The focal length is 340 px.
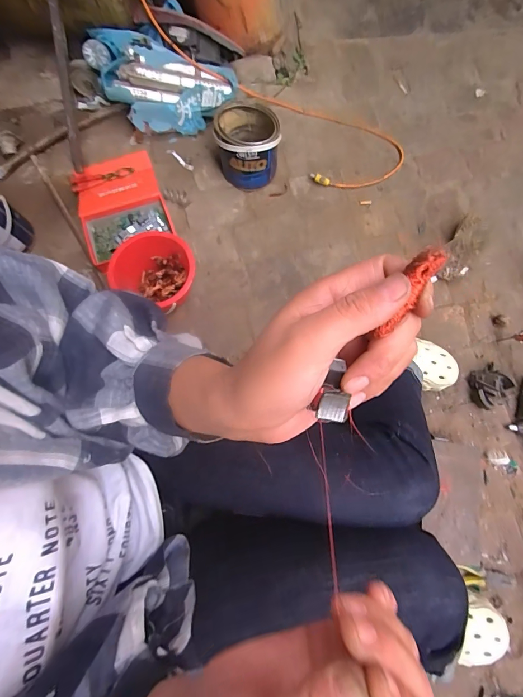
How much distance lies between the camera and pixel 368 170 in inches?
35.80

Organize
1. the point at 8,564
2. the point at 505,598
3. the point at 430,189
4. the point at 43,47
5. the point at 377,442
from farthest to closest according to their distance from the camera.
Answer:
the point at 43,47 → the point at 430,189 → the point at 505,598 → the point at 377,442 → the point at 8,564

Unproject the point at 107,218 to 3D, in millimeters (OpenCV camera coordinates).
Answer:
(-399, -350, 913)

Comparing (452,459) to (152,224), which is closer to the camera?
(452,459)

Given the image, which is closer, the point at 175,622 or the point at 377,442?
the point at 175,622

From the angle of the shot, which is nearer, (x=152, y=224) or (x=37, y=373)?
(x=37, y=373)

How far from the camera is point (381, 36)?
999 mm

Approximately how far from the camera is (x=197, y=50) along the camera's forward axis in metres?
0.867

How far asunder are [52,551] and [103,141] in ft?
3.651

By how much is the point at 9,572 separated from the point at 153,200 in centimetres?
86.7

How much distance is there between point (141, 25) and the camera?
877 millimetres

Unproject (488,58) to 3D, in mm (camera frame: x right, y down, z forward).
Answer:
(701, -896, 928)

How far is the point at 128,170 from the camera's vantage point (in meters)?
0.959

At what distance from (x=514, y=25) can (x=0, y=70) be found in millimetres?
1642

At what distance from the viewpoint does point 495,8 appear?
3.138ft

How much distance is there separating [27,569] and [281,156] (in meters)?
1.009

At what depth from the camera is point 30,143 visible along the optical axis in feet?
3.267

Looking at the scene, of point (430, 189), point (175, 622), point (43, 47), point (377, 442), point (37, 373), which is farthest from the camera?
point (43, 47)

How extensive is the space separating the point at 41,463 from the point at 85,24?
117.2 centimetres

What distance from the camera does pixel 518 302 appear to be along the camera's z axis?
31.85 inches

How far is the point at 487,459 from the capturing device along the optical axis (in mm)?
733

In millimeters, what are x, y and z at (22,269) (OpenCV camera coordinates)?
(-183, -64, 279)

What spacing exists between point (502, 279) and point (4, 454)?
0.996 m
